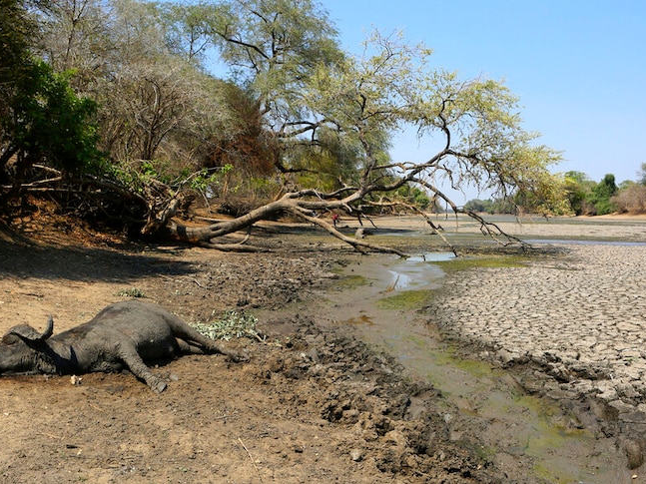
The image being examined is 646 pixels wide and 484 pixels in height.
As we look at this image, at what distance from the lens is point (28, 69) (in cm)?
1018

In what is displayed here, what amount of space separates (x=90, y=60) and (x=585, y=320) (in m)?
16.3

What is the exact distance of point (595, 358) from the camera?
6.60 meters

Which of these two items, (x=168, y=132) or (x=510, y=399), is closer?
(x=510, y=399)

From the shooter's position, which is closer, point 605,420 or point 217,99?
point 605,420

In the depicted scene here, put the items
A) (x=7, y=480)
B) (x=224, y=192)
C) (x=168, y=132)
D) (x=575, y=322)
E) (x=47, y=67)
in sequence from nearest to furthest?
(x=7, y=480) → (x=575, y=322) → (x=47, y=67) → (x=168, y=132) → (x=224, y=192)

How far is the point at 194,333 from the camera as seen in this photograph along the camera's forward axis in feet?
21.0

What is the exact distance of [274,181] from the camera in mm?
30071

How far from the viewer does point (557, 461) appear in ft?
14.8

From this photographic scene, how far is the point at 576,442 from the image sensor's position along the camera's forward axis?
4.81 m

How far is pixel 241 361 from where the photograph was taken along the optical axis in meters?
6.28

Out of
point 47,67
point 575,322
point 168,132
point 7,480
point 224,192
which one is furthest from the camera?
point 224,192

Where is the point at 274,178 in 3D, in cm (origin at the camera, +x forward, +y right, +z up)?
(3095, -278, 363)

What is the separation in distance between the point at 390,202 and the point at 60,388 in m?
17.2

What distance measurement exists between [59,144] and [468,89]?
48.1ft

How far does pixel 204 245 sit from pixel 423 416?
43.4ft

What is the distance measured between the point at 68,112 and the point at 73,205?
5073 millimetres

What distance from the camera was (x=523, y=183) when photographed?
21131 millimetres

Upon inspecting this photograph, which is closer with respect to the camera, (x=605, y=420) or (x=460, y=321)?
(x=605, y=420)

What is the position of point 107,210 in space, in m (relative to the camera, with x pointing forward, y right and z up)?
(16.28, -6.46, 0.96)

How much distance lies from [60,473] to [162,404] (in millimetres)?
1276

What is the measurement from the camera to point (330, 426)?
482 centimetres

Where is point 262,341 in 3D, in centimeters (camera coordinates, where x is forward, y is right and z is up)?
(738, -83, -135)
